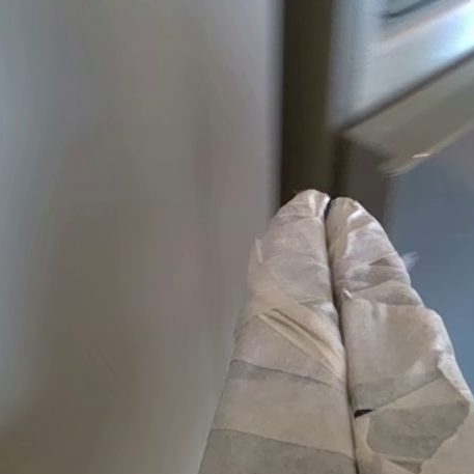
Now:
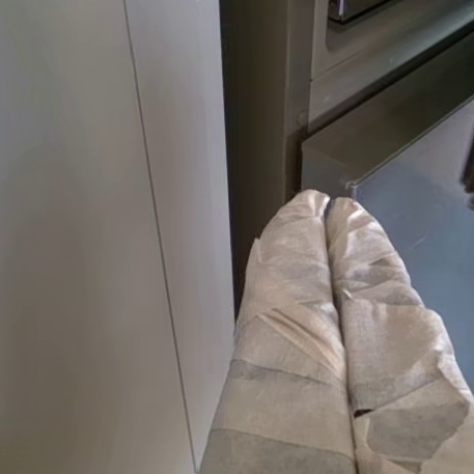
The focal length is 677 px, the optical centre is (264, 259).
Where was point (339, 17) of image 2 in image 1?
[388, 10]
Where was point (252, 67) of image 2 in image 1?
[301, 59]
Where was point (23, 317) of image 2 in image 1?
[78, 284]
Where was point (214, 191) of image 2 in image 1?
[259, 176]
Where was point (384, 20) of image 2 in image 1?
[430, 18]
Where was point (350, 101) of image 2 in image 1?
[393, 95]
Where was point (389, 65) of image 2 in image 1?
[433, 63]
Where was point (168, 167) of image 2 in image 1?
[218, 150]
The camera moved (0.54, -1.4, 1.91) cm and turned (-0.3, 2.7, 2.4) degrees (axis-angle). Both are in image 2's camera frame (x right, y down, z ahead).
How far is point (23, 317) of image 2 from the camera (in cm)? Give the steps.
In image 1: (78, 284)
Lens distortion: small
With the camera's turn undone = (78, 284) rotated by (0.3, -2.7, -2.4) degrees = (44, 289)
Shift in y = 289 - 317 = -28 px
Pixels from centre = 289 - 259 = 30 px
Depth = (focal length * move down - pixels from centre * move ahead) / shift = (677 * (-1.4) - 30 * 1.91) / (-28) = (-947.8 - 57.3) / (-28) = -1005.1 / (-28) = 35.9 cm
